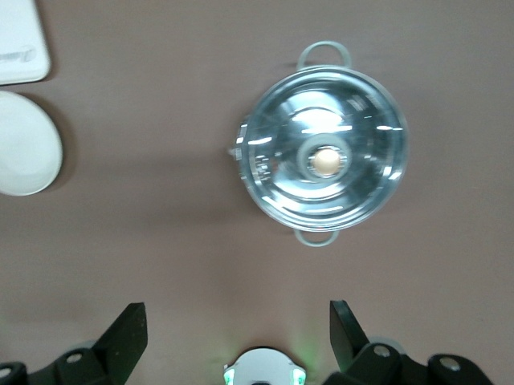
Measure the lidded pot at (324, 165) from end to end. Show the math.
Actual size ≈ 24.9 cm
Edge pixels: (266, 212), (381, 86)
Apparent size = sqrt((381 - 266)^2 + (212 - 86)^2) = 171 px
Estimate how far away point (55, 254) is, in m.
0.67
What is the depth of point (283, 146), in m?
0.53
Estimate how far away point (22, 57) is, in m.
0.56
